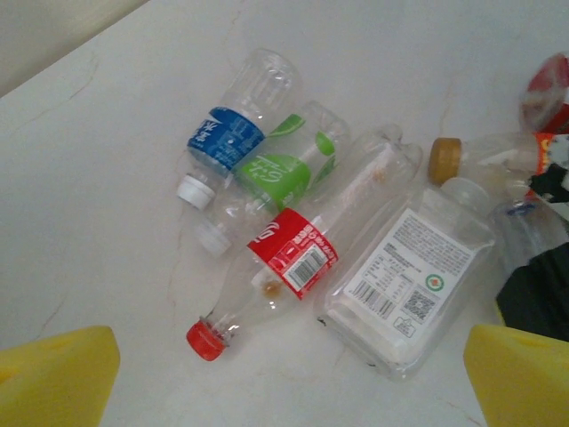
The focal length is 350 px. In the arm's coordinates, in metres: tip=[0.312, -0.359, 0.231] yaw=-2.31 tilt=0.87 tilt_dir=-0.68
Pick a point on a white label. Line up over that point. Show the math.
White label: at (404, 276)
Going straight down, the gripper lands at: (309, 361)
Gap right in the picture ≈ 0.073 m
Gap up in the picture ≈ 0.055 m
Picture right, in the arm's axes = (cos(yaw), sin(yaw)) = (cos(-2.31), sin(-2.31)) = (-0.674, -0.739)
Picture up, in the arm's axes = (-sin(yaw), cos(yaw)) = (0.739, -0.674)
Move = gap right · picture right + gap up · picture up = 0.073 · (-0.674, -0.739) + 0.055 · (0.739, -0.674) = (-0.009, -0.091) m
Goal = tip + move = (0.312, -0.359) + (-0.009, -0.091) = (0.303, -0.450) m
Length of the move = √((-0.009)² + (-0.091)²) = 0.091 m
Lined up before moving (within 0.02 m)? 0.091 ≥ 0.02, so no
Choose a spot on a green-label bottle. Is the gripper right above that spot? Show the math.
Green-label bottle: at (286, 166)
Going straight down, the gripper lands at: (309, 361)
Gap right in the picture ≈ -0.012 m
Gap up in the picture ≈ 0.146 m
Picture right, in the arm's axes = (cos(yaw), sin(yaw)) = (cos(-2.31), sin(-2.31)) = (-0.674, -0.739)
Picture up, in the arm's axes = (-sin(yaw), cos(yaw)) = (0.739, -0.674)
Move = gap right · picture right + gap up · picture up = -0.012 · (-0.674, -0.739) + 0.146 · (0.739, -0.674) = (0.116, -0.090) m
Goal = tip + move = (0.312, -0.359) + (0.116, -0.090) = (0.428, -0.449) m
Length of the move = √(0.116² + (-0.090)²) = 0.147 m
Lined up (within 0.02 m)? 0.147 ≥ 0.02, so no
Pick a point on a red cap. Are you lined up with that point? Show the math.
Red cap: at (205, 340)
Going straight down, the gripper lands at: (309, 361)
Gap right in the picture ≈ -0.074 m
Gap up in the picture ≈ 0.013 m
Picture right, in the arm's axes = (cos(yaw), sin(yaw)) = (cos(-2.31), sin(-2.31)) = (-0.674, -0.739)
Picture up, in the arm's axes = (-sin(yaw), cos(yaw)) = (0.739, -0.674)
Move = gap right · picture right + gap up · picture up = -0.074 · (-0.674, -0.739) + 0.013 · (0.739, -0.674) = (0.059, 0.046) m
Goal = tip + move = (0.312, -0.359) + (0.059, 0.046) = (0.371, -0.313) m
Length of the move = √(0.059² + 0.046²) = 0.075 m
Lined up (within 0.02 m)? 0.075 ≥ 0.02, so no
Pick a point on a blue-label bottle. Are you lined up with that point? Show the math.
Blue-label bottle: at (227, 138)
Going straight down, the gripper lands at: (309, 361)
Gap right in the picture ≈ -0.063 m
Gap up in the picture ≈ 0.176 m
Picture right, in the arm's axes = (cos(yaw), sin(yaw)) = (cos(-2.31), sin(-2.31)) = (-0.674, -0.739)
Picture up, in the arm's axes = (-sin(yaw), cos(yaw)) = (0.739, -0.674)
Move = gap right · picture right + gap up · picture up = -0.063 · (-0.674, -0.739) + 0.176 · (0.739, -0.674) = (0.173, -0.072) m
Goal = tip + move = (0.312, -0.359) + (0.173, -0.072) = (0.485, -0.431) m
Length of the move = √(0.173² + (-0.072)²) = 0.187 m
Lined up (within 0.02 m)? 0.187 ≥ 0.02, so no
